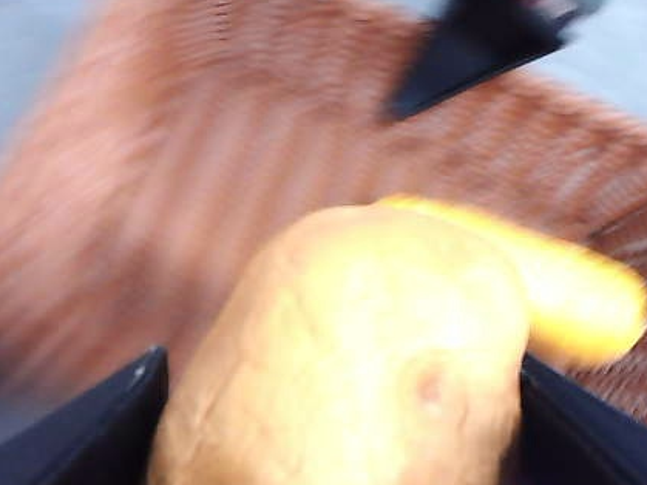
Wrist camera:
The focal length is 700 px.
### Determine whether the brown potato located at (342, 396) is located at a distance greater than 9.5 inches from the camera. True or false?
False

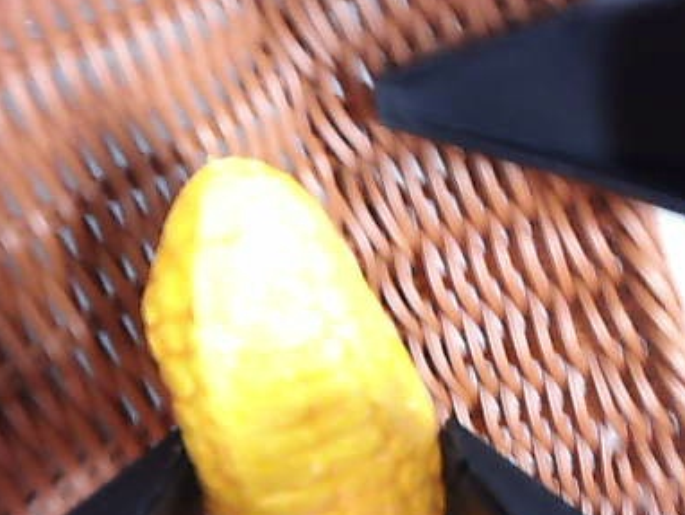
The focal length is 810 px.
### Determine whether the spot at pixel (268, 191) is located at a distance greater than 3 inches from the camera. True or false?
True

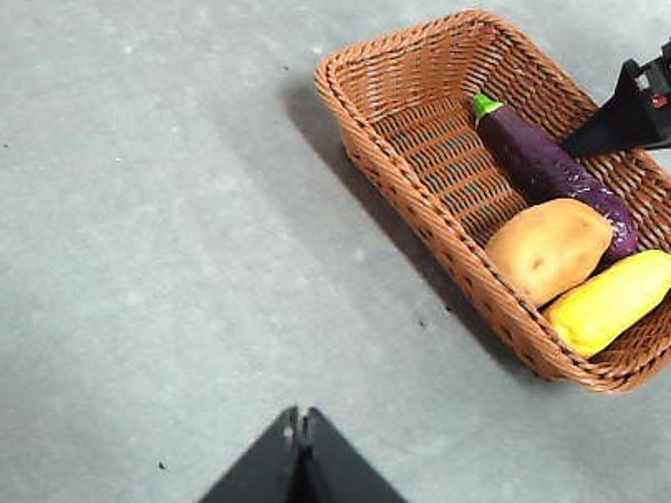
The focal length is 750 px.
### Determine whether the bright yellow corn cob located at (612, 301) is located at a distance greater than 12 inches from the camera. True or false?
True

